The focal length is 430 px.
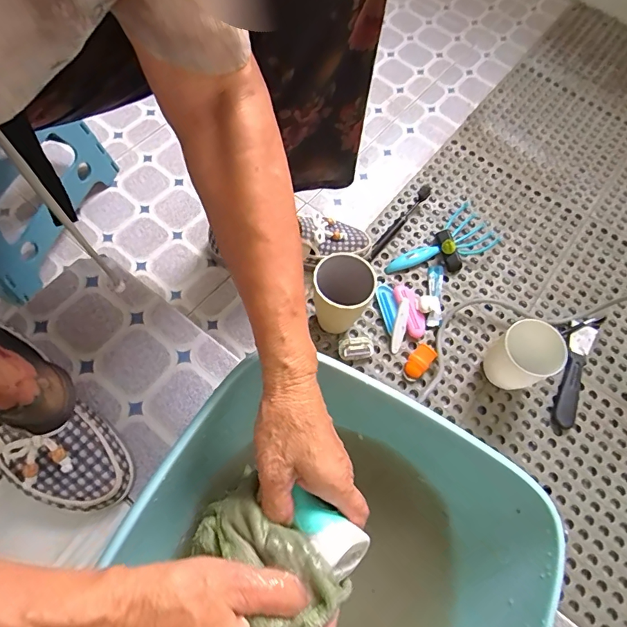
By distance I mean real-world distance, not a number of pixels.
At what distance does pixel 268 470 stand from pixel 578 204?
0.761 metres

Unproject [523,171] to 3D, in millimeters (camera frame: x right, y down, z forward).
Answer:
(396, -268, 806)

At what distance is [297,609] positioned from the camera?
10.52 inches

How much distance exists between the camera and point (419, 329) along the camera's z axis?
637 millimetres

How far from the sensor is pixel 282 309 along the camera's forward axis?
12.28 inches

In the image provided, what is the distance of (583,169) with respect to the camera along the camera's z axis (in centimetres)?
82.5

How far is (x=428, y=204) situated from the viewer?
2.445 ft

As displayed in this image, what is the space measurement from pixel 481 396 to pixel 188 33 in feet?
1.832

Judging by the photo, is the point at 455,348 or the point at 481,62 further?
the point at 481,62

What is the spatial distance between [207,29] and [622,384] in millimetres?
698

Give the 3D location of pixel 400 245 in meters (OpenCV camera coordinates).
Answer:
(0.145, -0.113, 0.712)

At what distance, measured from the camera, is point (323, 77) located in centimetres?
40.9

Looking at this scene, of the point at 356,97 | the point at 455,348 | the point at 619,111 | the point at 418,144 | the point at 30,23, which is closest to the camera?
the point at 30,23

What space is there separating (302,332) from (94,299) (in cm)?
32.1

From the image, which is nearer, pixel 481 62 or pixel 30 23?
pixel 30 23

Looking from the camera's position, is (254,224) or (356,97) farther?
(356,97)

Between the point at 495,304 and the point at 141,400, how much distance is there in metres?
0.528

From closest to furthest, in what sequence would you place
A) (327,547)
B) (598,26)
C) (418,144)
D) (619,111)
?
(327,547) → (418,144) → (619,111) → (598,26)

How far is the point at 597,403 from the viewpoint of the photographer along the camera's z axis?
2.019ft

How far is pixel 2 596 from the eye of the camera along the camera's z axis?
22.2cm

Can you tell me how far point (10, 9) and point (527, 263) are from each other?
2.347 feet

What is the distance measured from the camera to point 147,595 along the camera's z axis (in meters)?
0.241

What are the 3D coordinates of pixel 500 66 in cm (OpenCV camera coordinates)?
(40.5, -53.7, 92.9)
